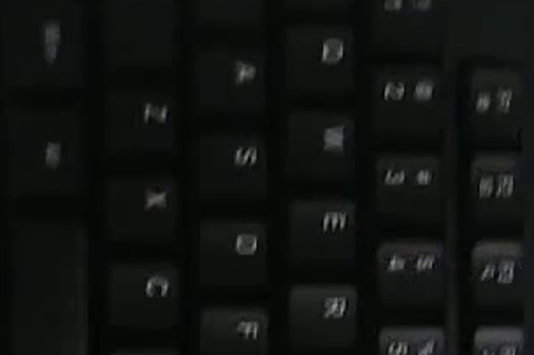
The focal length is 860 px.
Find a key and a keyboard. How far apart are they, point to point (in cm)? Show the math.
Key: at (43, 28), depth ≈ 18.1 cm
Keyboard: at (246, 122), depth ≈ 18.4 cm
Offset in the image plane ≈ 4.6 cm
Depth offset = 18.4 - 18.1 = 0.3 cm
Total distance = √(offset in the image plane² + depth offset²) = √(4.6² + 0.3²) = 4.6 cm
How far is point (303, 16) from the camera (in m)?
0.18
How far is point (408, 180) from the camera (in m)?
0.18
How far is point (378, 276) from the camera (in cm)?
18.5
